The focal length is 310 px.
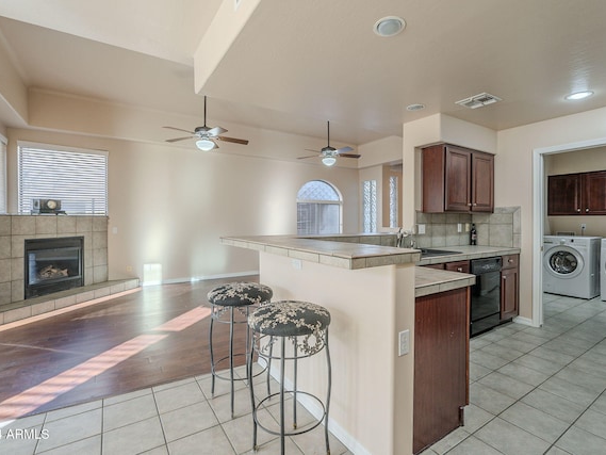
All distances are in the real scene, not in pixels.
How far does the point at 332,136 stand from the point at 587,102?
4917 millimetres

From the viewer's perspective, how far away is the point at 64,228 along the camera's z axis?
4905 mm

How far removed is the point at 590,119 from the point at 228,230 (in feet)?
19.1

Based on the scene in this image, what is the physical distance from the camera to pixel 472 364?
262 cm

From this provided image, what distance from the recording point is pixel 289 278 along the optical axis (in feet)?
7.58

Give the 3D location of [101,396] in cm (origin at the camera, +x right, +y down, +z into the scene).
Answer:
(-143, 121, 224)

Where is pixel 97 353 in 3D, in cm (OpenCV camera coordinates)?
(-194, 119, 297)

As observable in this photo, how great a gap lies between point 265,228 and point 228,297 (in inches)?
192

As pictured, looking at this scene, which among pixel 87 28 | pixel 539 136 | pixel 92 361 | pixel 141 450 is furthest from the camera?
pixel 539 136

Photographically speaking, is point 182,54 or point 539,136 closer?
point 182,54

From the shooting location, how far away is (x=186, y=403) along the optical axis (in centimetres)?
215

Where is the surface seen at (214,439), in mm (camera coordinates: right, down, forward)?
(-507, 1223, 1790)

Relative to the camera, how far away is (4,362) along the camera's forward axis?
2.79 meters

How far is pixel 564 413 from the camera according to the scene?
76.1 inches

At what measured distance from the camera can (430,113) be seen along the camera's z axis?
10.8 ft

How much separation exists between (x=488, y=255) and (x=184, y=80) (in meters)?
4.45

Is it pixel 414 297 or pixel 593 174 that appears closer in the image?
pixel 414 297

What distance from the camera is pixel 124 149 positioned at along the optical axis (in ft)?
17.9

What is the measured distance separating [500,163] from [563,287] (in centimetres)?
263

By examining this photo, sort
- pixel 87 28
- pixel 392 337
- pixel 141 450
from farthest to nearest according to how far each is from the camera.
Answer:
pixel 87 28 → pixel 141 450 → pixel 392 337

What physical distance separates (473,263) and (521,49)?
6.56 ft

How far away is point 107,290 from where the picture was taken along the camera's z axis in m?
5.05

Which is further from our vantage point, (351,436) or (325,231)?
(325,231)
